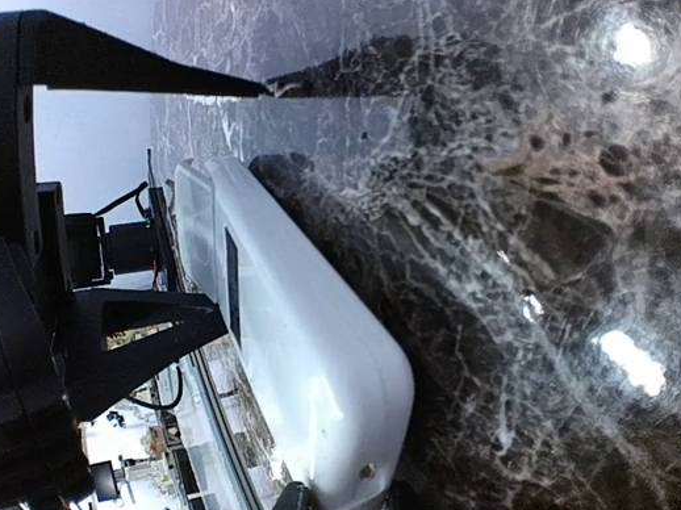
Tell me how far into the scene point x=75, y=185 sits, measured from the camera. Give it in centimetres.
64.7
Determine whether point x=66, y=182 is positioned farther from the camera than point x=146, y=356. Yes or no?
yes
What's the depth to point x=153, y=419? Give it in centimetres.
333.8
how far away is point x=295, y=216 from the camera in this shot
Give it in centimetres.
13.3
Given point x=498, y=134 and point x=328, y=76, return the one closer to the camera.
point x=498, y=134
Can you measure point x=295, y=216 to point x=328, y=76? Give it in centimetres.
4.4
